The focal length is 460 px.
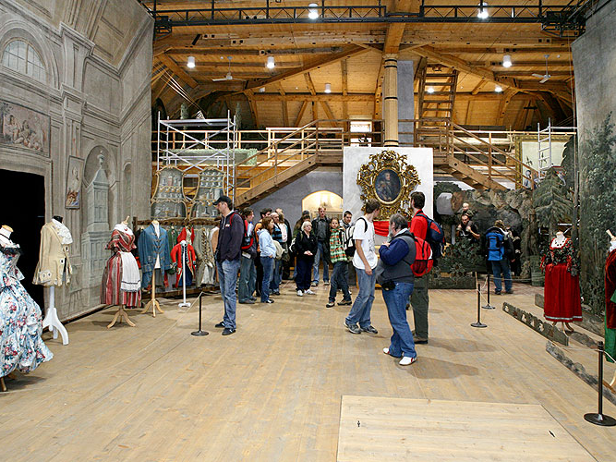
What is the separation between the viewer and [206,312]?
7.21m

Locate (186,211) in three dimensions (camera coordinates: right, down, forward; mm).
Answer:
(-2564, -417, 9546)

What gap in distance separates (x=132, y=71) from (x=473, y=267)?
9.37 m

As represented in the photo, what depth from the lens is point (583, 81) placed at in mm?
6876

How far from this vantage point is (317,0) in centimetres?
1174

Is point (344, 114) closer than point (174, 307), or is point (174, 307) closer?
point (174, 307)

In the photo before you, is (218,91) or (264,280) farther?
(218,91)

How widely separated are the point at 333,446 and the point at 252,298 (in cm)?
551

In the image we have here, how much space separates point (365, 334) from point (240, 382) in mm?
2258

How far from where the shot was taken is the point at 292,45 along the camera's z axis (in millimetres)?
14030

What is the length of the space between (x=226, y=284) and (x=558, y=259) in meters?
4.28

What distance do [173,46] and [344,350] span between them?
10.1 meters

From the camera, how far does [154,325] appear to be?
20.6ft

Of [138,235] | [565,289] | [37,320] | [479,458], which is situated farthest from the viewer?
[138,235]

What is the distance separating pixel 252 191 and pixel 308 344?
833 centimetres

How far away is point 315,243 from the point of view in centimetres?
865

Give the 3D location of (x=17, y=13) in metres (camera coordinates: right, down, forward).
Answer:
(-3.59, -2.68, 5.53)

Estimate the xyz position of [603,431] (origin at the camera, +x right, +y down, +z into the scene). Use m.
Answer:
(2.04, 1.38, 3.26)

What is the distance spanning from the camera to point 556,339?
5495 millimetres

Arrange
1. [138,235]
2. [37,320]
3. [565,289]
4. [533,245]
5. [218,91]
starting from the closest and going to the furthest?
[37,320] < [565,289] < [138,235] < [533,245] < [218,91]

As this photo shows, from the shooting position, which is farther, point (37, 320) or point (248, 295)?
point (248, 295)

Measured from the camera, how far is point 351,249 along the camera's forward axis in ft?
20.4

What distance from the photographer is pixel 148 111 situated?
30.4 feet
